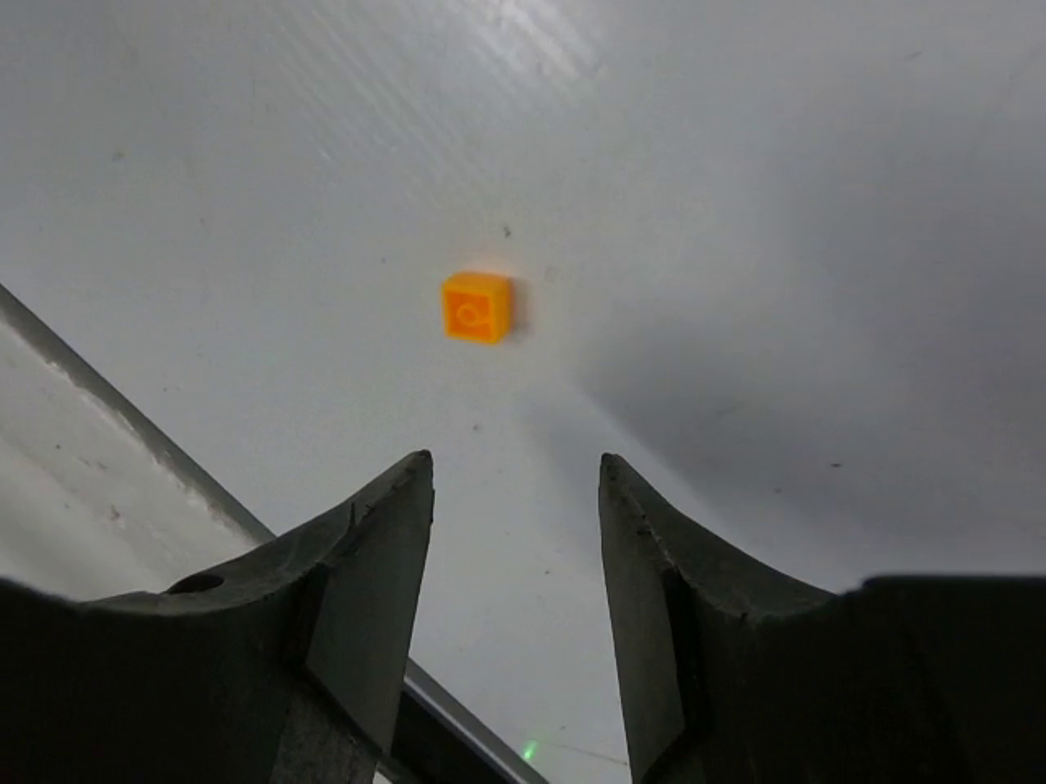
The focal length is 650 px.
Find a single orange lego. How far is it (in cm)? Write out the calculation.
Pixel: (478, 304)
Opposite edges: (443, 307), (514, 307)
Size in pixels = 514 - 443 = 71 px
Actual size ≈ 1.9 cm
Distance from the camera = focal length × actual size / size in pixels = 650 × 1.9 / 71 = 17.4 cm
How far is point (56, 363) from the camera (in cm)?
27.7
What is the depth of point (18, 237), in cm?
24.6
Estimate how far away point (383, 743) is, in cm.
10.9
